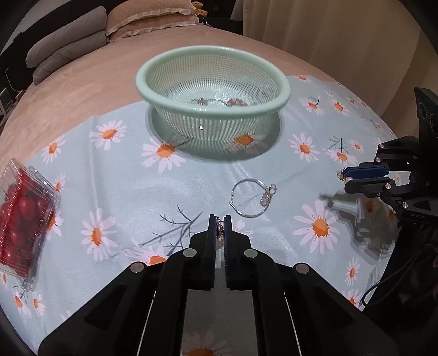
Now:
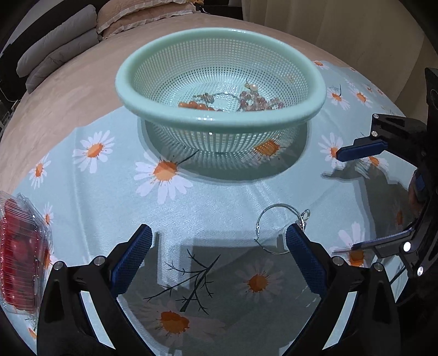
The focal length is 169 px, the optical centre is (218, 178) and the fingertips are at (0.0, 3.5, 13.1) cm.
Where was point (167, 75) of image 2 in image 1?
[173, 81]
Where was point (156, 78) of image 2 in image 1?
[164, 82]
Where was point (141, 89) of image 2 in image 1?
[153, 88]
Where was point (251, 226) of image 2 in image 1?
[227, 193]
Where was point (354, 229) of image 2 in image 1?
[317, 205]
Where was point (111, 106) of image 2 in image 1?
[123, 102]
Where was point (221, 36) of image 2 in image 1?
[217, 53]
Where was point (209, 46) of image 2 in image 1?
[206, 61]
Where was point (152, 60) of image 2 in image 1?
[163, 67]
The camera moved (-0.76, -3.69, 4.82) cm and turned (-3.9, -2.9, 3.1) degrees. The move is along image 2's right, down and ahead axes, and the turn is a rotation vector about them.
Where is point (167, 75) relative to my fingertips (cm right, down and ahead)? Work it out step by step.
Same point in image 1: (173, 81)
Lens distortion: too large to triangulate
Depth ≈ 19.2 cm
Right of the camera ≈ -6.9 cm
Down from the camera ≈ -14.0 cm
Offset = (right, down, depth) - fingertips = (-6.9, -14.0, 19.2) - (0.0, 3.5, 13.1) = (-6.9, -17.5, 6.1) cm
Between the fingers? no
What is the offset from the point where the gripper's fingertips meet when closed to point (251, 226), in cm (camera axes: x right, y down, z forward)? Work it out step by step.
Same point in image 1: (227, 193)
Lens distortion: small
Without the rotation = (227, 193) rotated by (3.9, 2.9, -3.1) degrees = (236, 181)
Disparity in y = 181 - 226 = -45 px
Pixels from centre = 181 - 178 = 3 px
Depth = (focal length · move down - pixels from centre · move ahead) / disparity = (169 · (-3.69) - 3 · 4.82) / (-45) = (-623.61 - 14.46) / (-45) = -638.07 / (-45) = 14.2 cm
Right of the camera ≈ 2.9 cm
Down from the camera ≈ 4.3 cm
Offset = (right, down, depth) - fingertips = (2.9, 4.3, 14.2) - (0.0, 3.5, 13.1) = (2.9, 0.8, 1.1) cm
Between the fingers? maybe
